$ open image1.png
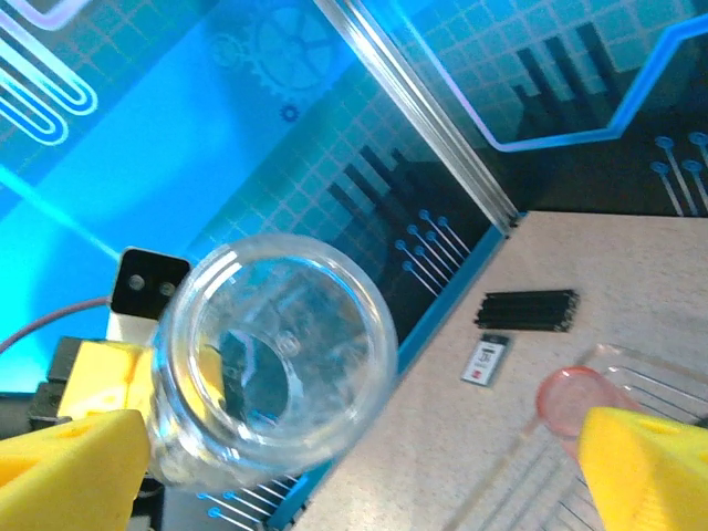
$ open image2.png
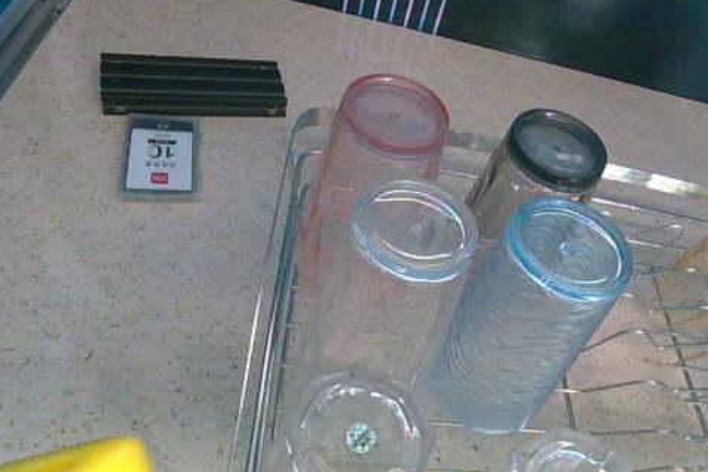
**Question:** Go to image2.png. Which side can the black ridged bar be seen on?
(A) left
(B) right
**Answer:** (A) left

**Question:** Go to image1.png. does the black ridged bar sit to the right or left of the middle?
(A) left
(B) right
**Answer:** (B) right

